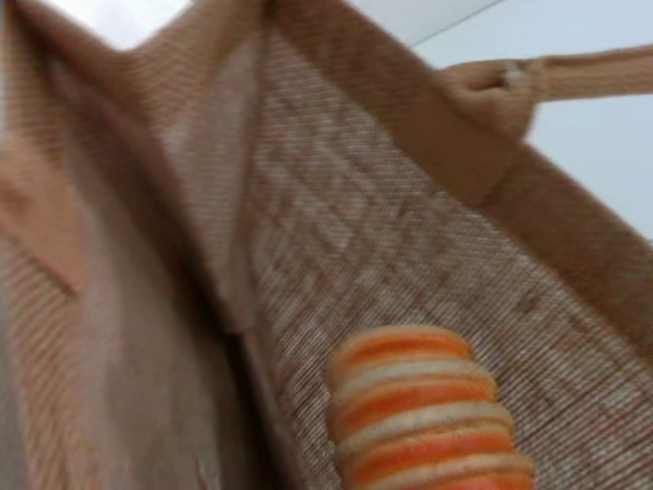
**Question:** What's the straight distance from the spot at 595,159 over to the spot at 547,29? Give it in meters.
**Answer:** 0.148 meters

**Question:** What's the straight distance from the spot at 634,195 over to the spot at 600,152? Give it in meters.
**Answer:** 0.039 meters

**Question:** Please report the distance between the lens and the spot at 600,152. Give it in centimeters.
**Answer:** 44.3 centimeters

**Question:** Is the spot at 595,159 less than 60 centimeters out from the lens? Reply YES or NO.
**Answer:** YES

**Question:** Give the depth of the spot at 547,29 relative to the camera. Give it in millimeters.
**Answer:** 525 millimeters

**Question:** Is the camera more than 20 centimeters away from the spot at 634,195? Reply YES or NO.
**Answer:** YES

